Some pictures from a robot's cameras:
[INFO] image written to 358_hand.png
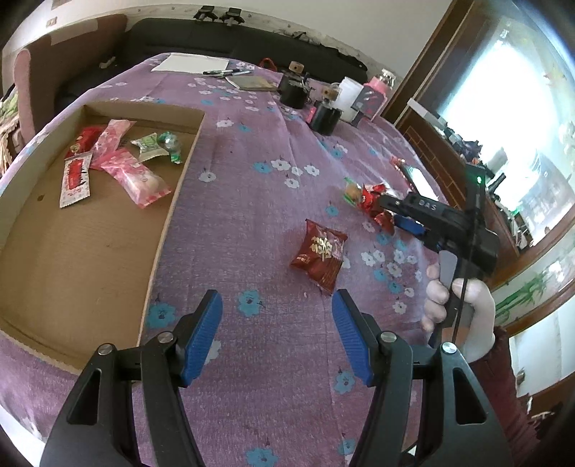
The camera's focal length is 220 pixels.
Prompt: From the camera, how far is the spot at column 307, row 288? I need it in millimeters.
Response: Approximately 200 mm.

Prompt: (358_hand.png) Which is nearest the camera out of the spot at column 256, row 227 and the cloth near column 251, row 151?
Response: The spot at column 256, row 227.

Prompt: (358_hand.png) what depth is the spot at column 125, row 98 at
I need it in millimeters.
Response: Approximately 267 mm.

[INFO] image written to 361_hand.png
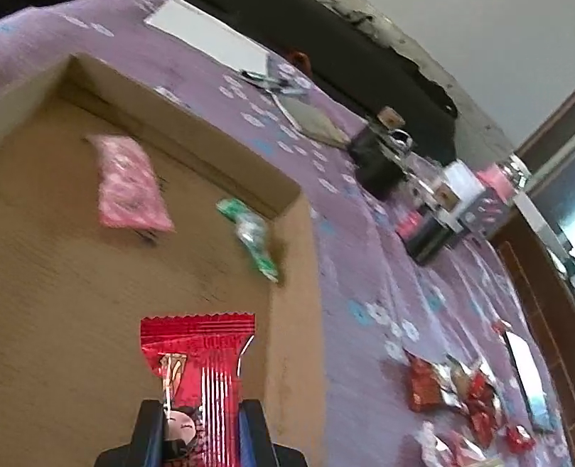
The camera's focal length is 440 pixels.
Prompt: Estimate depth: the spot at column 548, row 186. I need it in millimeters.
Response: Approximately 1539 mm.

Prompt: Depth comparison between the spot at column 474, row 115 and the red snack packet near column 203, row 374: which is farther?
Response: The spot at column 474, row 115.

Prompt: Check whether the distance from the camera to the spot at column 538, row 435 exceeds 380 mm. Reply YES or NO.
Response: YES.

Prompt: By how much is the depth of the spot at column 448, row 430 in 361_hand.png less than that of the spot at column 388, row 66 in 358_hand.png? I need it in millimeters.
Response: 939 mm.

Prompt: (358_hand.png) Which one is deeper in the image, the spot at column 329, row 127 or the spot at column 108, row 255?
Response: The spot at column 329, row 127.

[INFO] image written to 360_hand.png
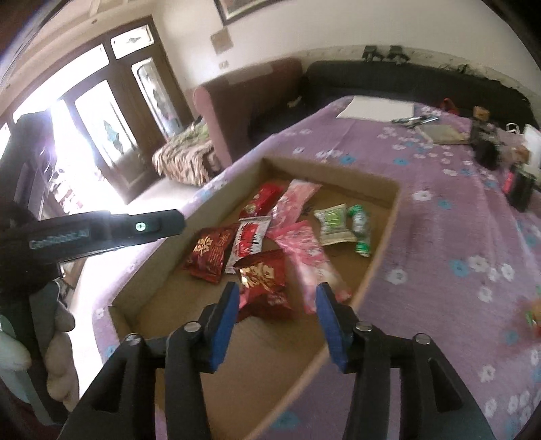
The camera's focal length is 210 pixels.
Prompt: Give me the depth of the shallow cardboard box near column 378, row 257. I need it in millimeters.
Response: Approximately 145 mm.

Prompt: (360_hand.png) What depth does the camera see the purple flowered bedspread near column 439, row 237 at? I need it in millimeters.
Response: Approximately 174 mm.

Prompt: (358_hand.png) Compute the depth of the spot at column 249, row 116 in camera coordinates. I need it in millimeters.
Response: Approximately 340 mm.

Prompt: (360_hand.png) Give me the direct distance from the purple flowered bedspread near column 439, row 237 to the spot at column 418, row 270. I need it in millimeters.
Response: Approximately 54 mm.

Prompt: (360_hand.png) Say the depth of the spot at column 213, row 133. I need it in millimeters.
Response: Approximately 1236 mm.

